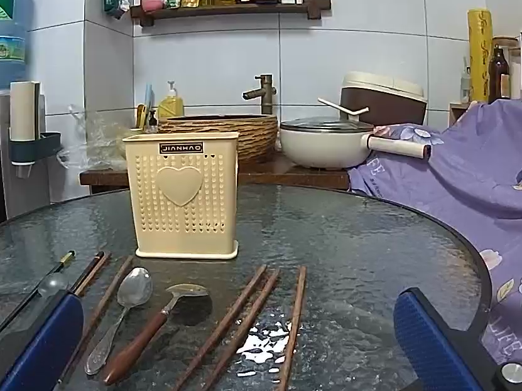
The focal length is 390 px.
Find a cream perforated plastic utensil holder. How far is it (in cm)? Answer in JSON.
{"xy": [181, 177], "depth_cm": 46.9}
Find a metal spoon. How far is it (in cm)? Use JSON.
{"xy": [136, 287], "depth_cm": 37.8}
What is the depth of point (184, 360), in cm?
28.7
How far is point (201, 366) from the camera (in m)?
0.279
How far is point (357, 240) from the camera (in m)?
0.548
